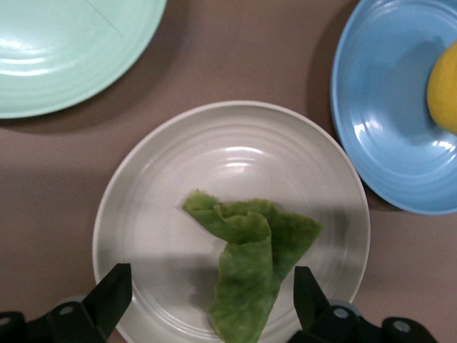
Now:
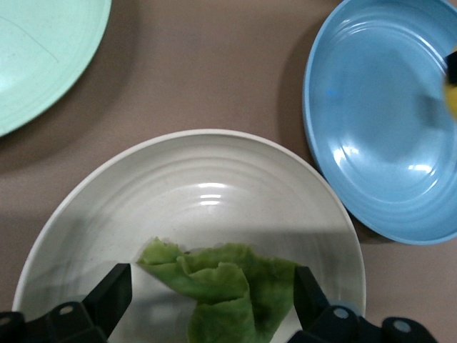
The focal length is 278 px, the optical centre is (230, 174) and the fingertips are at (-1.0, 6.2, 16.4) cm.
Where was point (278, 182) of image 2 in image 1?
[302, 150]
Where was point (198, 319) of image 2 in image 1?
[228, 255]
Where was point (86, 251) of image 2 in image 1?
[142, 196]
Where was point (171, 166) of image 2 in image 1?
[211, 131]
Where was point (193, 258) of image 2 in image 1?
[226, 208]
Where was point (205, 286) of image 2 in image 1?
[235, 230]
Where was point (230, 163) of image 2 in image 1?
[262, 131]
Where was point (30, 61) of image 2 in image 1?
[99, 35]
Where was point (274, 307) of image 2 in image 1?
[290, 252]
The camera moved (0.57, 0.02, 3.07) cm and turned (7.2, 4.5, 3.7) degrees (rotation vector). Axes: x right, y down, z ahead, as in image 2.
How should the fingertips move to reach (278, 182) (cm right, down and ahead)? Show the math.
Match in image 1: (302, 150)
Lens distortion: small
Without the rotation = (302, 150) rotated by (-7.2, -4.5, -3.7) degrees = (278, 181)
Disparity in y = 181 - 182 = -1 px, too small to triangulate
Depth ≈ 18.5 cm
Right of the camera = (x - centre x) × depth / focal length = (278 - 230) × 18.5 / 278 = 3.2 cm
Down from the camera = (y - centre y) × depth / focal length = (182 - 174) × 18.5 / 278 = 0.5 cm
From the fingertips = (right, down, depth) - fingertips = (3.2, 0.5, 18.5) - (-1.0, 6.2, 16.4) = (4.2, -5.7, 2.1) cm
Between the fingers? no
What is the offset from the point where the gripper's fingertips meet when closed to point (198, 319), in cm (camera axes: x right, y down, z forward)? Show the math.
Match in image 1: (228, 255)
Lens distortion: small, but there's too little parallax to triangulate reliably
Depth ≈ 14.7 cm
Right of the camera = (x - centre x) × depth / focal length = (198 - 230) × 14.7 / 278 = -1.7 cm
Down from the camera = (y - centre y) × depth / focal length = (319 - 174) × 14.7 / 278 = 7.7 cm
From the fingertips = (right, down, depth) - fingertips = (-1.7, 7.7, 14.7) - (-1.0, 6.2, 16.4) = (-0.7, 1.5, -1.7) cm
Between the fingers? maybe
